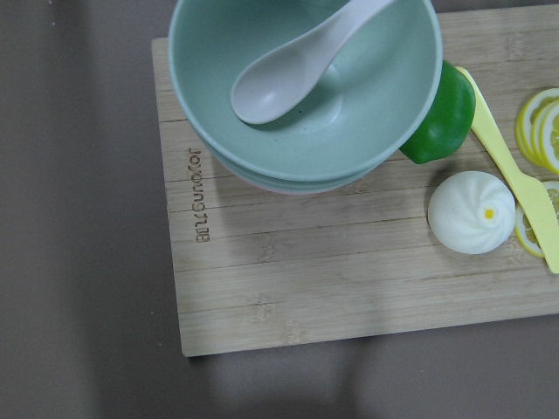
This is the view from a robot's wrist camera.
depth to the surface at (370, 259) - 305 mm
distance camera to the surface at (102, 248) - 313 mm
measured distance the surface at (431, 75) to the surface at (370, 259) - 149 mm
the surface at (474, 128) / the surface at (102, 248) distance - 298 mm
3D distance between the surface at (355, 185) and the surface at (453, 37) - 138 mm
